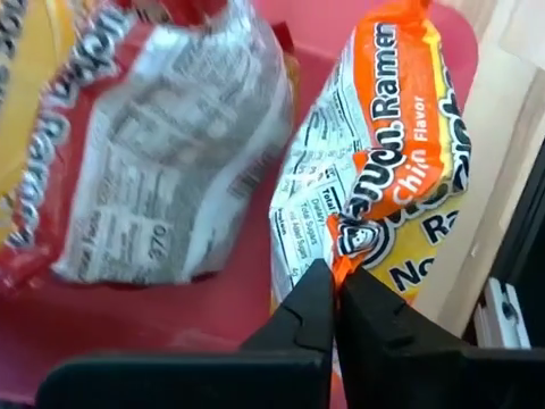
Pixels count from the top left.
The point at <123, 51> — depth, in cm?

10.0 cm

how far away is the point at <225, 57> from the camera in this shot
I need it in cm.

11.2 cm

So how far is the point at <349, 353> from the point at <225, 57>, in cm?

8.9 cm

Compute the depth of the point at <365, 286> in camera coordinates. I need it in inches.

3.2 in

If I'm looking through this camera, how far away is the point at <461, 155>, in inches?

3.8 in

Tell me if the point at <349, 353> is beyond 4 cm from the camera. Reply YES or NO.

YES

